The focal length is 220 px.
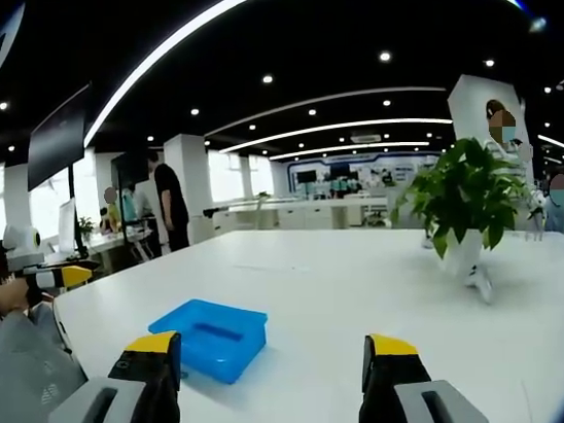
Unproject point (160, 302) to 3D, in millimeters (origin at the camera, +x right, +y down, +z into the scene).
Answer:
(-308, 224, 453)

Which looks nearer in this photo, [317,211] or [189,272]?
[189,272]

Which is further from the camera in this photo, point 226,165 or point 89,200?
point 226,165

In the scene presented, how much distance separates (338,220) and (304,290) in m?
2.532

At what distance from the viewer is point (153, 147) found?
402.6 centimetres

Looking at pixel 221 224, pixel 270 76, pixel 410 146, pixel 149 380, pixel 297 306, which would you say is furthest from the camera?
pixel 410 146

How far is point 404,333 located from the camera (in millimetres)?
269

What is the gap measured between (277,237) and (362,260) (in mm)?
543

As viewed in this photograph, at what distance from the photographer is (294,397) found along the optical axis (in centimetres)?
18.7

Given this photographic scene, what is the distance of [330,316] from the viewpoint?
0.362m

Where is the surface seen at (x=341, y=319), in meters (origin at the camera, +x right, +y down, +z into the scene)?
(0.109, 0.192, 0.348)

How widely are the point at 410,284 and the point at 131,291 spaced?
2.510 feet

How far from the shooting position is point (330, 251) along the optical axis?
0.770 metres

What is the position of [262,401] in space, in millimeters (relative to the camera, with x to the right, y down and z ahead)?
(-19, 222, 182)

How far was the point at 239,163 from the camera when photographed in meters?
5.220

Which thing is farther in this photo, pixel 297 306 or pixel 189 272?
pixel 189 272

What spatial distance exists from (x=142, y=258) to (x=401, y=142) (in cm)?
556.7

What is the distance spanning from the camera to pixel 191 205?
3873 millimetres

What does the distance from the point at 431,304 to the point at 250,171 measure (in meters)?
5.152

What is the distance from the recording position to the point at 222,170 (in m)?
4.973

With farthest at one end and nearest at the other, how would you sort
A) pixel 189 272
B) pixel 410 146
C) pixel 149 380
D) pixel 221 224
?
pixel 410 146
pixel 221 224
pixel 189 272
pixel 149 380

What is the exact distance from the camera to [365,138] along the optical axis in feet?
15.790

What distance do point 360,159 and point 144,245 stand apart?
485.0 centimetres
